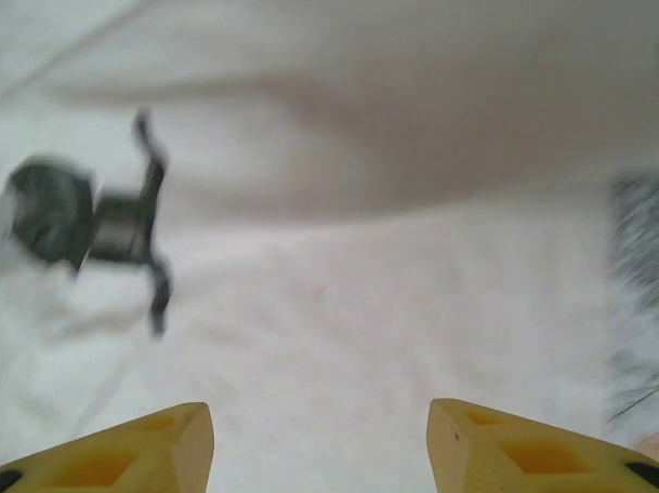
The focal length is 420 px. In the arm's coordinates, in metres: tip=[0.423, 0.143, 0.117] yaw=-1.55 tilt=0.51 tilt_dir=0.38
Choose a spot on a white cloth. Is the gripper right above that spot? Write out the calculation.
White cloth: at (359, 280)
Going straight down, the gripper lands at: (361, 343)
Offset right in the image ~ 0.000 m
Offset up in the image ~ 0.029 m
Image right, in the arm's axes = (cos(yaw), sin(yaw)) = (cos(-1.55), sin(-1.55)) = (0.021, -1.000)
Image up, in the arm's axes = (-sin(yaw), cos(yaw)) = (1.000, 0.021)
Move = offset right * image right + offset up * image up = 0.000 * (0.021, -1.000) + 0.029 * (1.000, 0.021) = (0.029, 0.001) m
New position = tip + move = (0.423, 0.143) + (0.029, 0.001) = (0.452, 0.144) m
Distance to move = sqrt(0.029**2 + 0.001**2) = 0.029 m
Lined up (within 0.02 m)? 0.029 >= 0.02, so no
